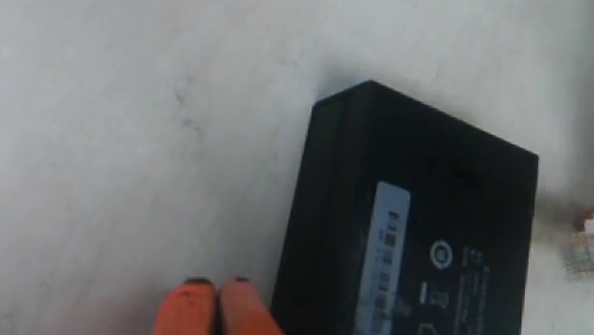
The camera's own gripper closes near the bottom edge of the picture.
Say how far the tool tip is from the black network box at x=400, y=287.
It measures 3.8 cm.
